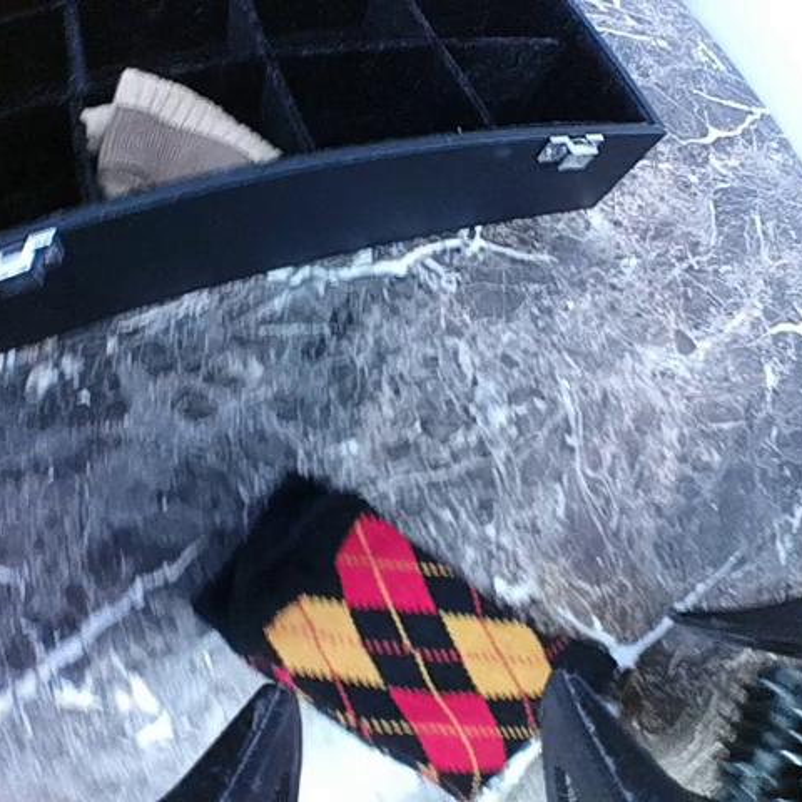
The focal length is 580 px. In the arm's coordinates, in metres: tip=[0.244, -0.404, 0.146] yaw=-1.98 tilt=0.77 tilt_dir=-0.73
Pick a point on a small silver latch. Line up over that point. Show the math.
Small silver latch: pixel (565, 151)
Spot straight below the gripper: (322, 635)
Error right in the image ≈ 0.087 m
Error up in the image ≈ 0.194 m
Image right, in the arm's axes = (cos(yaw), sin(yaw)) = (cos(-1.98), sin(-1.98)) = (-0.398, -0.917)
Image up, in the arm's axes = (-sin(yaw), cos(yaw)) = (0.917, -0.398)
Move = error right × image right + error up × image up = 0.087 × (-0.398, -0.917) + 0.194 × (0.917, -0.398) = (0.143, -0.157) m
Goal = tip + move = (0.244, -0.404) + (0.143, -0.157) = (0.387, -0.561) m
Length of the move = √(0.143² + (-0.157)²) = 0.212 m
Lined up before the move (within 0.02 m)? 0.212 ≥ 0.02, so no
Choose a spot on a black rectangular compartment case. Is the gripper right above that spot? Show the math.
Black rectangular compartment case: pixel (420, 116)
Spot straight below the gripper: (322, 635)
Error right in the image ≈ 0.038 m
Error up in the image ≈ 0.245 m
Image right, in the arm's axes = (cos(yaw), sin(yaw)) = (cos(-1.98), sin(-1.98)) = (-0.398, -0.917)
Image up, in the arm's axes = (-sin(yaw), cos(yaw)) = (0.917, -0.398)
Move = error right × image right + error up × image up = 0.038 × (-0.398, -0.917) + 0.245 × (0.917, -0.398) = (0.210, -0.132) m
Goal = tip + move = (0.244, -0.404) + (0.210, -0.132) = (0.454, -0.536) m
Length of the move = √(0.210² + (-0.132)²) = 0.248 m
Lined up (within 0.02 m)? 0.248 ≥ 0.02, so no
